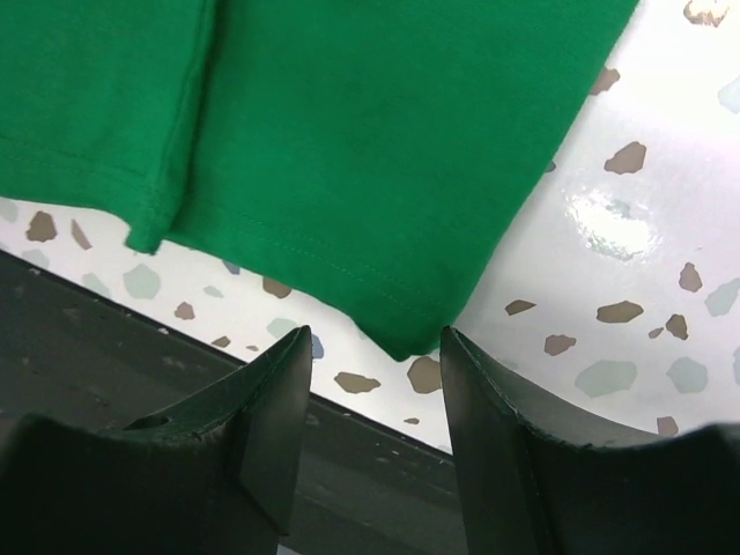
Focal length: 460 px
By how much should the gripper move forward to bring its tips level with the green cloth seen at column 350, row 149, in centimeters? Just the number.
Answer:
4.2
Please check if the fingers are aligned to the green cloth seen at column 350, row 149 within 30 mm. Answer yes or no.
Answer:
no
